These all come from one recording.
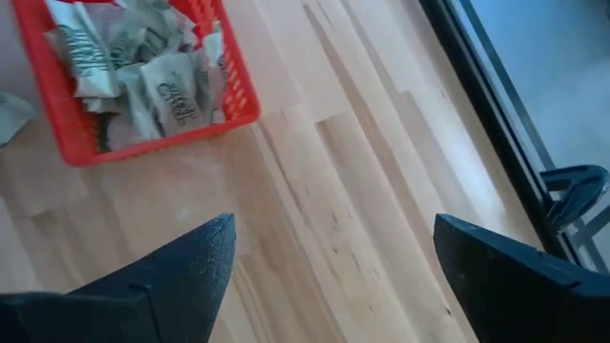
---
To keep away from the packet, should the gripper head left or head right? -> right
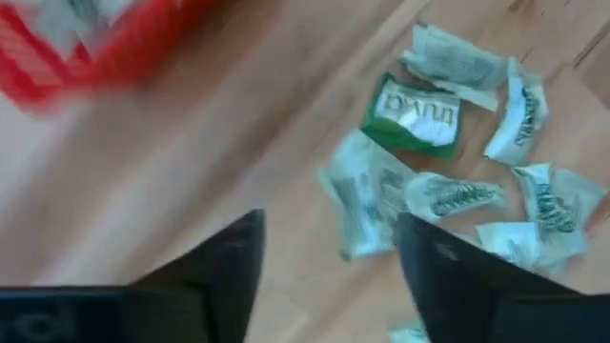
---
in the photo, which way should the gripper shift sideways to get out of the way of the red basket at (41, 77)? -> right
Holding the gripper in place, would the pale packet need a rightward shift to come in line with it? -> nope
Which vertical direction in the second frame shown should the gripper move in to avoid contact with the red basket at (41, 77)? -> down
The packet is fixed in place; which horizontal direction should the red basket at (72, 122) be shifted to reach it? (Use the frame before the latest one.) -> right
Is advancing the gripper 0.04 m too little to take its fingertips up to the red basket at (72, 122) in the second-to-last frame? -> yep
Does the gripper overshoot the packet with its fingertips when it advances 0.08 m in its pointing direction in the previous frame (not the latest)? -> nope
